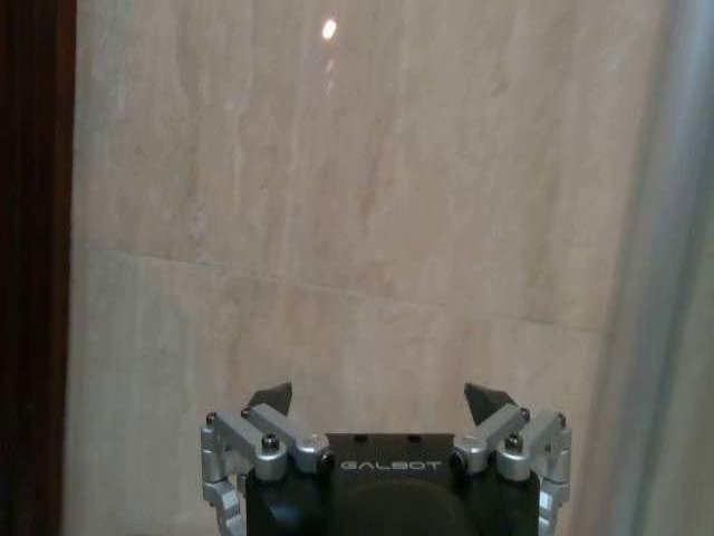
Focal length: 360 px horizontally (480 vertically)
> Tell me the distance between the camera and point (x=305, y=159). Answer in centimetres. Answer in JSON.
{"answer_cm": 32.5}
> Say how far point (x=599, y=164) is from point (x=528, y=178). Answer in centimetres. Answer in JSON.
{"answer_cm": 7.4}
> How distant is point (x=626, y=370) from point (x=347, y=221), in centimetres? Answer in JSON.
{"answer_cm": 29.0}
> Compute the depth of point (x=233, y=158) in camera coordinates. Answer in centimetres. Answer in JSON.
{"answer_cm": 31.9}
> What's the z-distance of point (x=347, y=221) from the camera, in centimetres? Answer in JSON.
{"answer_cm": 33.5}
